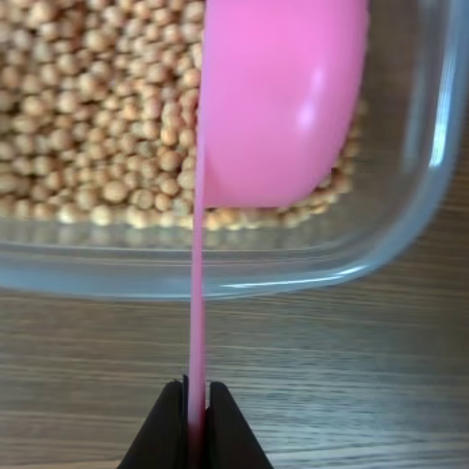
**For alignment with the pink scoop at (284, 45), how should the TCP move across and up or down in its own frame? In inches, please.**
Right by 1 in, then up by 3 in.

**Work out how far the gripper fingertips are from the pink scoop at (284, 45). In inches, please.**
Approximately 3 in.

